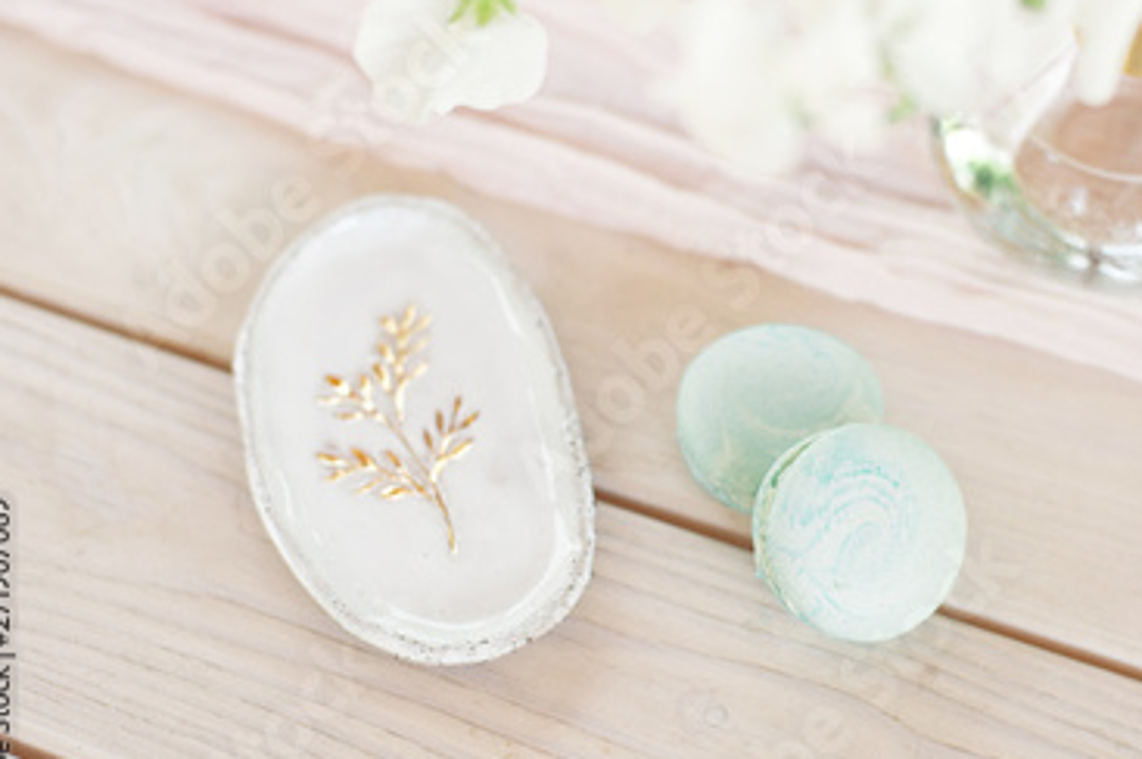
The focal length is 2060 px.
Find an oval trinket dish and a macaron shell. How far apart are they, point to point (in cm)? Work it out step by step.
Oval trinket dish: at (415, 433), depth: about 45.3 cm
Macaron shell: at (860, 533), depth: about 41.3 cm
Gap in the image plane: about 9.7 cm
Depth gap = 45.3 - 41.3 = 4.0 cm
Total distance = sqrt(gap in the image plane^2 + depth gap^2) = sqrt(9.7^2 + 4.0^2) = 10.5 cm
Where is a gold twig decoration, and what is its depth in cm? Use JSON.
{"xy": [390, 415], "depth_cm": 45.5}
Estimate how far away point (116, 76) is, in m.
0.50
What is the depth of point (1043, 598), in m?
0.44
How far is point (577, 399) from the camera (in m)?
0.46
